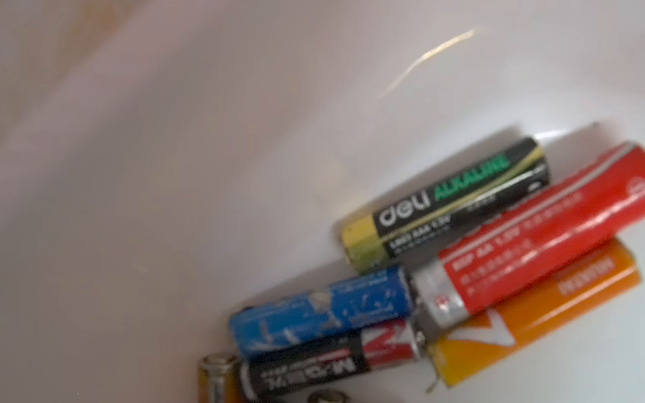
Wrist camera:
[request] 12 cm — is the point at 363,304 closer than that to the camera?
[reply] yes
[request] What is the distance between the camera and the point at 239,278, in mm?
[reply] 108 mm
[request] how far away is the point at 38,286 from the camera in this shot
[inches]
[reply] 5.0 in
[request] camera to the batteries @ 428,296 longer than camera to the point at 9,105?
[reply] no
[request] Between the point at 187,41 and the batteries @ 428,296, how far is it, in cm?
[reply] 8.4 cm
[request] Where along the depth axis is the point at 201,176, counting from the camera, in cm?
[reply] 11.3 cm
